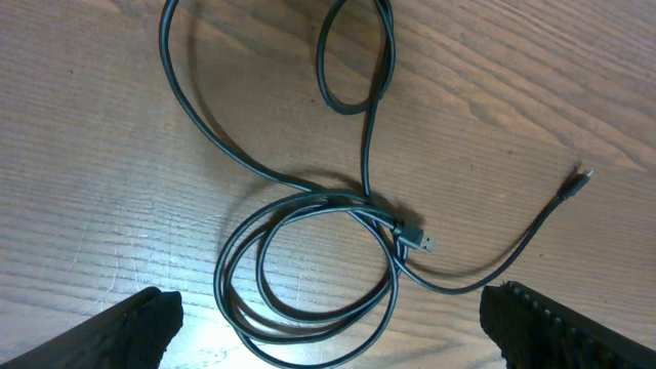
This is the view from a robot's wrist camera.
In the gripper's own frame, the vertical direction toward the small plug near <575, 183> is down.
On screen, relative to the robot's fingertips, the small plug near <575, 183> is higher.
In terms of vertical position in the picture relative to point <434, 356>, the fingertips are further up.
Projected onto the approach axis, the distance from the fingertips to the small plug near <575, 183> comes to 0.188 meters.
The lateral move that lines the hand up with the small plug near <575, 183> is 0.214 meters right.
